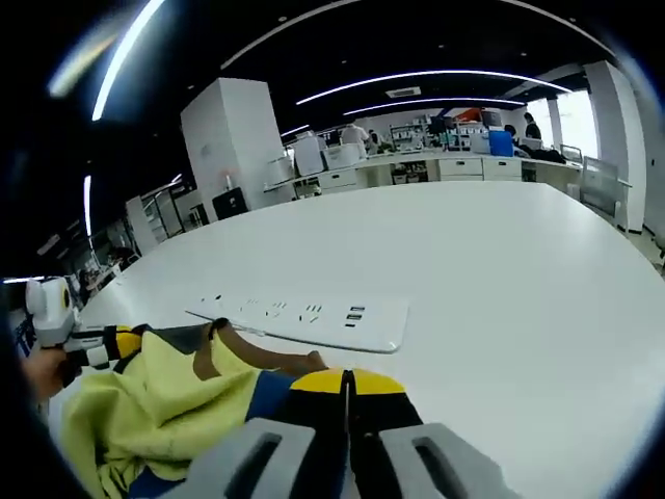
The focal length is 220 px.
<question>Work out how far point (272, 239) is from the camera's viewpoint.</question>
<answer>453 millimeters.</answer>
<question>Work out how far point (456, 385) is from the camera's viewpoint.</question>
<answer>110 millimeters.</answer>
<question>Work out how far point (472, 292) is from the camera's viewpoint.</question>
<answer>178 millimeters.</answer>
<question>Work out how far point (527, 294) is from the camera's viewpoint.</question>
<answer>150 millimeters.</answer>
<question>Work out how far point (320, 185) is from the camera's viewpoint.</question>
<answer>2050 millimeters.</answer>
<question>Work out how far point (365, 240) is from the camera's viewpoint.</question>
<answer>331 millimeters.</answer>
